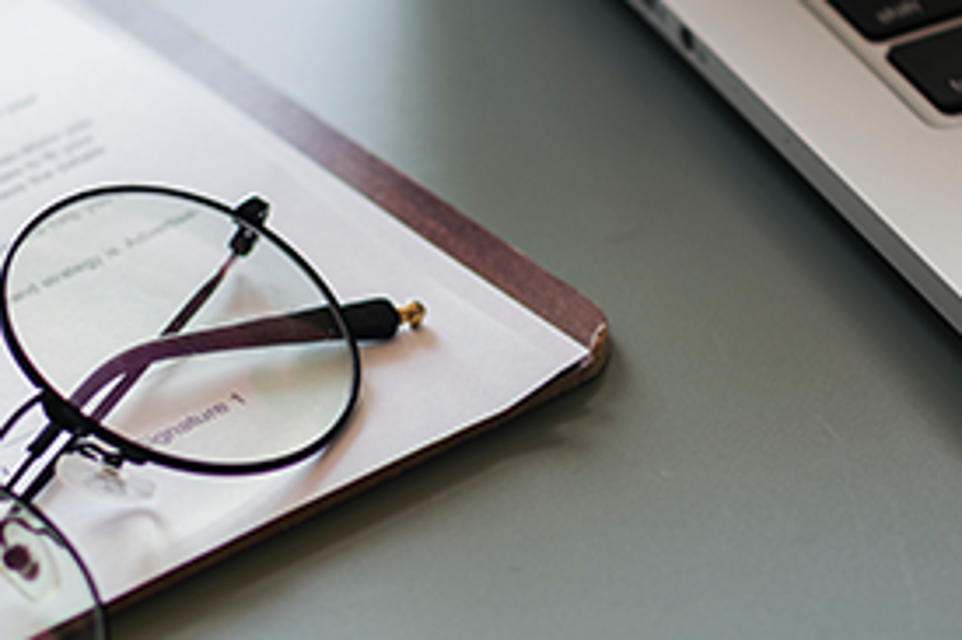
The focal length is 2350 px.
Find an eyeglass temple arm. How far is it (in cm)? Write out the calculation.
Pixel: (236, 340)
Edges: (71, 393), (421, 306)
Span in pixels = √((421 − 71)² + (393 − 306)²) = 361 px
Physical span ≈ 6.5 cm
Depth = focal length × physical span ÷ span in pixels = 2350 × 6.5 ÷ 361 = 42.3 cm
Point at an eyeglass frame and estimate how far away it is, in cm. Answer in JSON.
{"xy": [47, 470], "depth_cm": 40.7}
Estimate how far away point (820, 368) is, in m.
0.43
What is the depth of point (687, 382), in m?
0.43
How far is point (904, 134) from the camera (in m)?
0.44
